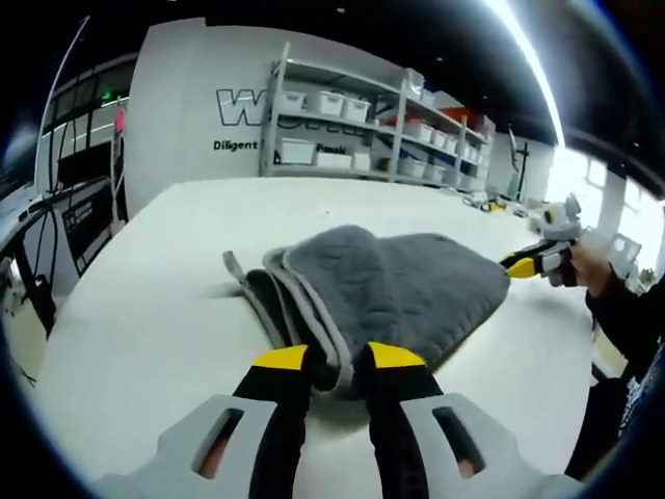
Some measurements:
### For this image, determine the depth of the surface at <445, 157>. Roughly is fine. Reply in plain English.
Depth: 3472 mm.

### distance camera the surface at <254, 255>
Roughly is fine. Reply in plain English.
About 286 mm.

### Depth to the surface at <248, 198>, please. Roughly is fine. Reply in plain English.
Approximately 566 mm.

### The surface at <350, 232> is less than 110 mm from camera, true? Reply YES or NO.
NO

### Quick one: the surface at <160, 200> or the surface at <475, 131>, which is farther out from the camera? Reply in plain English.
The surface at <475, 131>, by depth.

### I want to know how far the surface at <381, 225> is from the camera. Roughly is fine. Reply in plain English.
468 mm from the camera.

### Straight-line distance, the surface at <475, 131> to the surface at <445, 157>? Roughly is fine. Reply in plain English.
Somewhere around 1447 mm.

